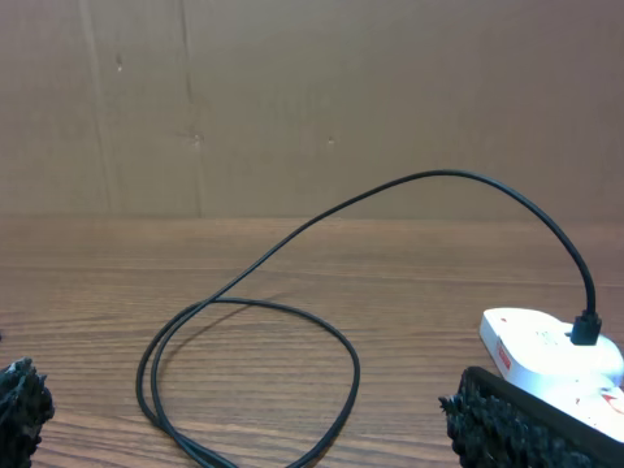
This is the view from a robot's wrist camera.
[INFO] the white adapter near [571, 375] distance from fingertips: 0.274 m.
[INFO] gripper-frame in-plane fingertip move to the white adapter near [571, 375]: Right by 0.203 m, then down by 0.124 m.
